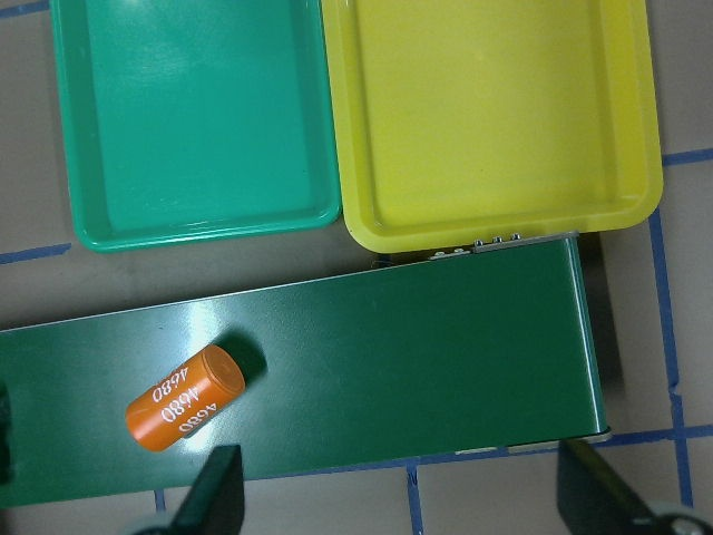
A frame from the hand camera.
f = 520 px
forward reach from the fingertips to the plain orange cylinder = 231 millimetres
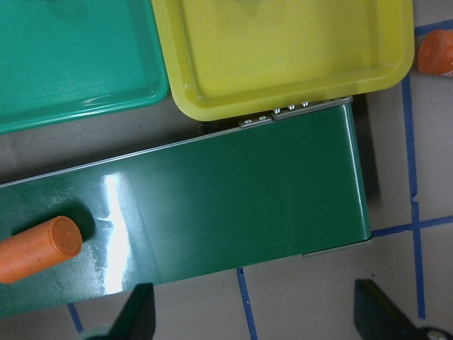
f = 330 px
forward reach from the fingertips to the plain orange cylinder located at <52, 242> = 169 millimetres
